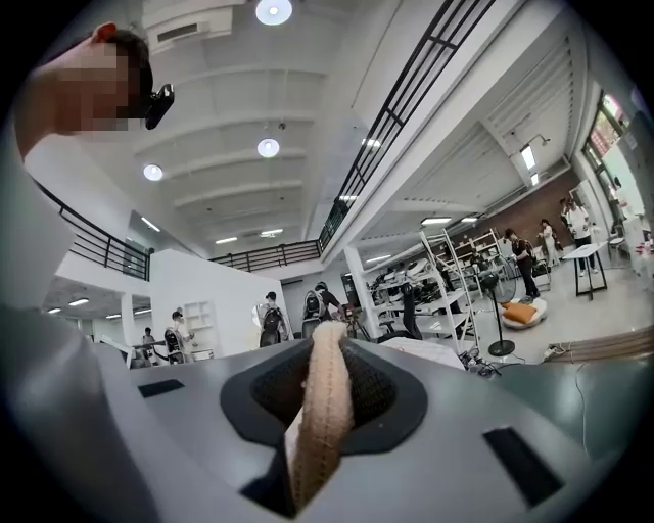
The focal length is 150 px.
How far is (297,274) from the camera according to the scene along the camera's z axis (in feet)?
18.524

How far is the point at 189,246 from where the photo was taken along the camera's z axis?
240.16 inches

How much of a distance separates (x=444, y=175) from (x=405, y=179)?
1.210 m

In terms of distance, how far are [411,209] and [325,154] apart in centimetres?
299.5

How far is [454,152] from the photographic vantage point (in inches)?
63.03

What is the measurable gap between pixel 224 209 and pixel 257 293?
474.3 centimetres

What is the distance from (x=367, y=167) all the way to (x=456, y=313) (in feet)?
10.194

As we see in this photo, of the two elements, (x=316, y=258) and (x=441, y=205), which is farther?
(x=316, y=258)

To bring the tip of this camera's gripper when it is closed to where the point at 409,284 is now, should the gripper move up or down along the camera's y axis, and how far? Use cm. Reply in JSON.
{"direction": "down", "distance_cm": 22.8}

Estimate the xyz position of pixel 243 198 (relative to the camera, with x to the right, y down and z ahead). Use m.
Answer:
(-3.587, -2.733, 5.808)

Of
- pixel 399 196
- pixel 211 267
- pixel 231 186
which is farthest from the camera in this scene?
pixel 231 186

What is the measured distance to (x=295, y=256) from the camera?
5.874 meters

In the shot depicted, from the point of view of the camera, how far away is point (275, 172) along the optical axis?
17.068 feet

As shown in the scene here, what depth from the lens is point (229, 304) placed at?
11.381 ft

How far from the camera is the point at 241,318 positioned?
11.414ft

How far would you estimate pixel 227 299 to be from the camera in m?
3.487

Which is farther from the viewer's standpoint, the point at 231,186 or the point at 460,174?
the point at 231,186

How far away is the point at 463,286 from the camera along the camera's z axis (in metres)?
1.837

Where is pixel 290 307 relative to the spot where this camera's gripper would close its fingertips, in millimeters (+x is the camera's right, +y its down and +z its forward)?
(-1484, 1739, 5810)

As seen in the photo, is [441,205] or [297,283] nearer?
[441,205]

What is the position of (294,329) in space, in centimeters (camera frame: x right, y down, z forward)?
(-130.3, 259.5, 568.1)

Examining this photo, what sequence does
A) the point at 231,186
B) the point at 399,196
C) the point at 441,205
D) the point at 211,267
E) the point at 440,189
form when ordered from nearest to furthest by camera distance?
the point at 399,196 < the point at 440,189 < the point at 441,205 < the point at 211,267 < the point at 231,186

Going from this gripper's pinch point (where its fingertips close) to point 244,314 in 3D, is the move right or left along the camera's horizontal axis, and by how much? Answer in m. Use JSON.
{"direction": "left", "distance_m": 2.106}

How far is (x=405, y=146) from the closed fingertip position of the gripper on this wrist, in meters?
2.202

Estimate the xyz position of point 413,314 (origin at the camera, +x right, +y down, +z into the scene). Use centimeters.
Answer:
(103.6, 62.4, 169.6)

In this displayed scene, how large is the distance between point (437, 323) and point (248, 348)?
408.3 cm

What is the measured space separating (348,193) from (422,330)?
3459 mm
